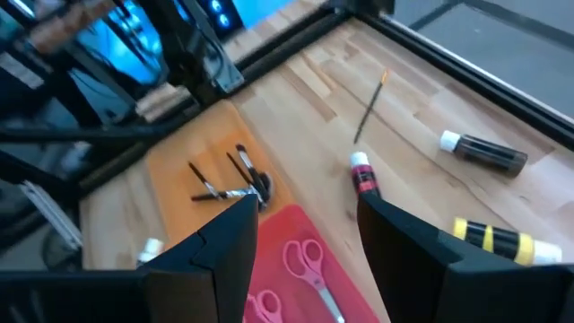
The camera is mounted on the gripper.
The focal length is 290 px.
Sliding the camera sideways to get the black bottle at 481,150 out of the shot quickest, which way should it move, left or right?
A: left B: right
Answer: A
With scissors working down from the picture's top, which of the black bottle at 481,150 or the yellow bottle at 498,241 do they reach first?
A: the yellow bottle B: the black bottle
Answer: B
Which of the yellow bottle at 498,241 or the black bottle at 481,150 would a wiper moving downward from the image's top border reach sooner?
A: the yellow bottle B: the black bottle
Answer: B
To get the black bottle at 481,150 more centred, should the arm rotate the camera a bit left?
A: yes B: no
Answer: B
